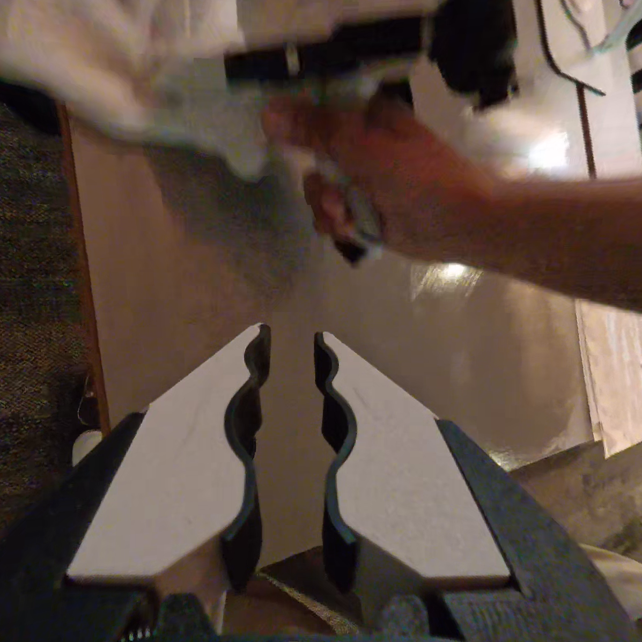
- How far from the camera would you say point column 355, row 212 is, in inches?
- 10.5 in.
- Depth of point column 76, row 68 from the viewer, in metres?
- 0.234 m.
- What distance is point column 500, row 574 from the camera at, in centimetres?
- 6.1 cm.
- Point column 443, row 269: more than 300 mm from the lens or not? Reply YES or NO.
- YES.
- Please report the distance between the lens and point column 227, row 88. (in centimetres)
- 24.6 cm.
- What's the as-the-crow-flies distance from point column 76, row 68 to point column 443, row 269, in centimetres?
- 29.3 cm.
